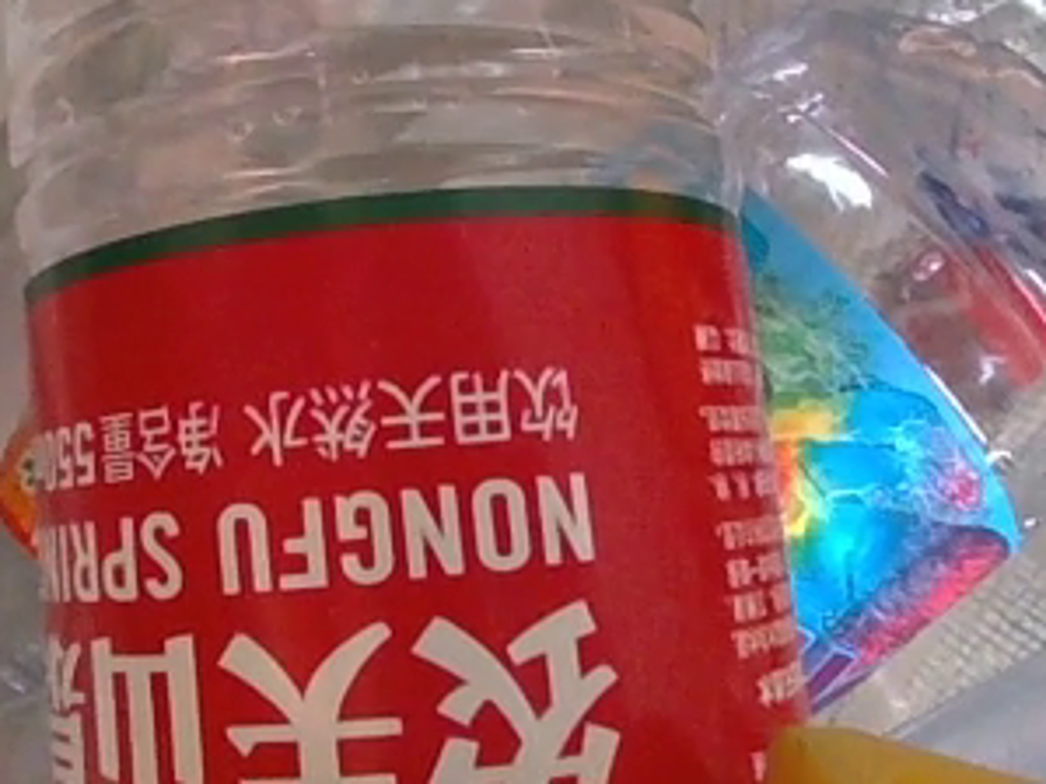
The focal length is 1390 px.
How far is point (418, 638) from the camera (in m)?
0.092
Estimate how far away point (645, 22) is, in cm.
10.9
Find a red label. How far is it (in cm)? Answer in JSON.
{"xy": [425, 680], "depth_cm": 9.1}
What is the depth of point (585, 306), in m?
0.098
